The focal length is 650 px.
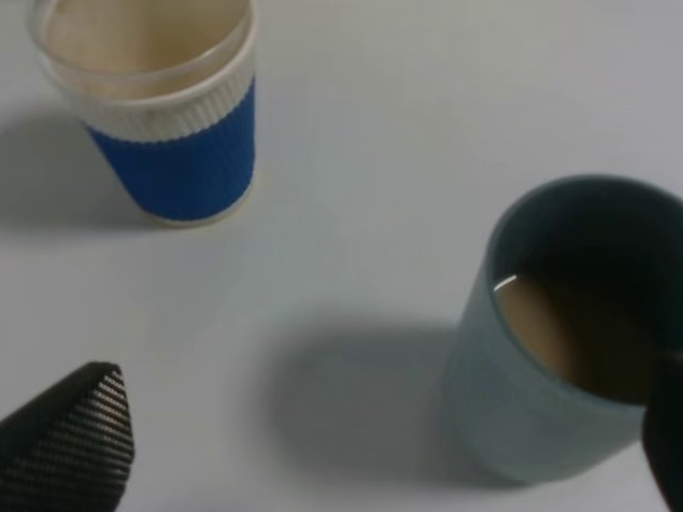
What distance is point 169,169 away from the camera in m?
0.244

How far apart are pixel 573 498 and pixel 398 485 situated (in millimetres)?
59

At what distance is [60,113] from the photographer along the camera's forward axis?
318 mm

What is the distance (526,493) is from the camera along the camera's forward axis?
221mm

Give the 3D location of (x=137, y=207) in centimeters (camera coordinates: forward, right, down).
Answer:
(28.4, -8.8, -2.1)

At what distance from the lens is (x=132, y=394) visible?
23.5 centimetres

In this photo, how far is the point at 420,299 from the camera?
25.9 centimetres

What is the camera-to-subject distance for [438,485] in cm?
22.0

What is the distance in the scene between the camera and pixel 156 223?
27.9 centimetres

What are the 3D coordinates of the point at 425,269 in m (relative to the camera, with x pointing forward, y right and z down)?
(0.267, 0.034, 0.005)

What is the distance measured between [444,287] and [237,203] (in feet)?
0.312

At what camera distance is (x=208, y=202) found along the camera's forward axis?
10.60 inches

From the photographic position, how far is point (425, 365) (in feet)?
0.801

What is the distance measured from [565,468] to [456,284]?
0.084m

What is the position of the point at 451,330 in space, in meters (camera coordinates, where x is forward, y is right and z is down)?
(0.253, 0.042, 0.029)
